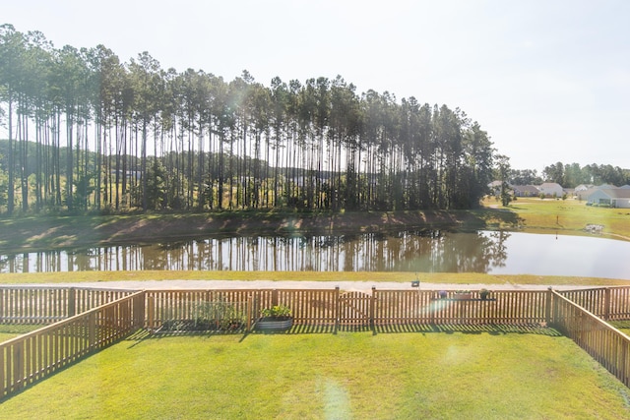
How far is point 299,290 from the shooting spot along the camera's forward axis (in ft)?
34.6

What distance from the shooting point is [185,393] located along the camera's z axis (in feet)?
20.6

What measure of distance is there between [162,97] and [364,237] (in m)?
28.6

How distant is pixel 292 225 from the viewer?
138 feet

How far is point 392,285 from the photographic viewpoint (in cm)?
1489

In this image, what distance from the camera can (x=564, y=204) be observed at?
75.7m

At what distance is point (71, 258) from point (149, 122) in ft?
81.1

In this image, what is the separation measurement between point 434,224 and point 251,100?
29.6 metres

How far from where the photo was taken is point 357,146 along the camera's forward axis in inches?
2108

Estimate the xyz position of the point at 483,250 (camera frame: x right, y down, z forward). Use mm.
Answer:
(14067, 3363, 29484)

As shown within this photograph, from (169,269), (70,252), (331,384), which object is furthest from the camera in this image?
(70,252)

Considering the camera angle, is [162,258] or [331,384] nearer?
[331,384]

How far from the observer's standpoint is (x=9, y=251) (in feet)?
83.4

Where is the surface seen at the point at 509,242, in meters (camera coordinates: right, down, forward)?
(18.84, 3.15, 34.28)

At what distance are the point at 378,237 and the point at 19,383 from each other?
32961mm

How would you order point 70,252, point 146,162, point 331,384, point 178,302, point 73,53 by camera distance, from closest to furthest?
point 331,384 < point 178,302 < point 70,252 < point 73,53 < point 146,162

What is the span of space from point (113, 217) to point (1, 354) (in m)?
33.8

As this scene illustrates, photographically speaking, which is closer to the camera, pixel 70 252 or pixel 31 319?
pixel 31 319

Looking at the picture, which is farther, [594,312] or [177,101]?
[177,101]

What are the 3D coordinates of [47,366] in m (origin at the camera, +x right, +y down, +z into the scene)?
(-5.29, 3.10, 7.00)

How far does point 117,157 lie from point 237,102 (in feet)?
53.5

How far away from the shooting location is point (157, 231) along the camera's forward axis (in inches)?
1389

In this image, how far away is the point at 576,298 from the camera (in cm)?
1116
